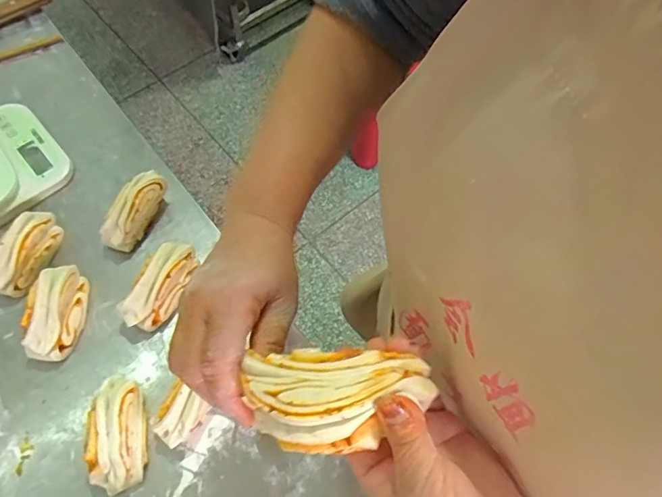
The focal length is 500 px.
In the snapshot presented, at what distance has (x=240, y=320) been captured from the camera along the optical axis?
0.30 meters

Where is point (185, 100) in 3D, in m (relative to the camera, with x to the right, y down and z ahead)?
(-0.482, -0.491, 1.668)

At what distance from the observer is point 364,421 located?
0.26 m

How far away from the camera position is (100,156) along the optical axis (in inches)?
25.05

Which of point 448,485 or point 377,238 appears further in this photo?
point 377,238

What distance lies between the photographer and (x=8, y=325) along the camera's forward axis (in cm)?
54.5

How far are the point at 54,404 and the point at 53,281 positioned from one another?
0.13 meters

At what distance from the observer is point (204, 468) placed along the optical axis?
492 millimetres

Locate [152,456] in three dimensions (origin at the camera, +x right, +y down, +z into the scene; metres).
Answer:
(-0.176, 0.205, 0.496)

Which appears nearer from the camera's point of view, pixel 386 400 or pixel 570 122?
pixel 570 122

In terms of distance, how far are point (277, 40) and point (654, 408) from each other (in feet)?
5.96

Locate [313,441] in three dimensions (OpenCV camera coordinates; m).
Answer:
(-0.009, 0.101, 0.263)

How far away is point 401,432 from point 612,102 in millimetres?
178

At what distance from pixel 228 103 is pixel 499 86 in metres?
1.57

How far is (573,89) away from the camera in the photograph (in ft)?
0.62

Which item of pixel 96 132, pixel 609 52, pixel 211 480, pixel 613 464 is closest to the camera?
pixel 609 52

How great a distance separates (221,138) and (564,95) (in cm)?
149.7

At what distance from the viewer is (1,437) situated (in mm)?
498

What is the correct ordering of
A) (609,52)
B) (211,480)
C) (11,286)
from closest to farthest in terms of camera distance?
1. (609,52)
2. (211,480)
3. (11,286)

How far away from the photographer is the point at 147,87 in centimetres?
167.3

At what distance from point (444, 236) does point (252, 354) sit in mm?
137

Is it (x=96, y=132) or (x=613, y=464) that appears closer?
(x=613, y=464)

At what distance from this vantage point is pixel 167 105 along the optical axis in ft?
5.39
